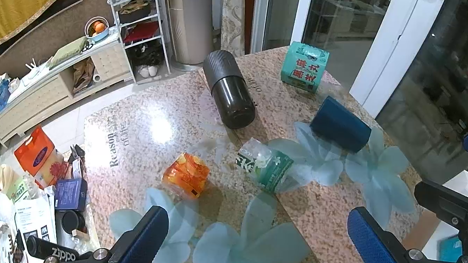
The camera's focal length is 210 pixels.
Can I get the width of the black cylinder located at (224,76)?
=> 69 millimetres
Determine the distance from the black cylinder located at (224,76) to the teal packet located at (305,62).
=> 179 millimetres
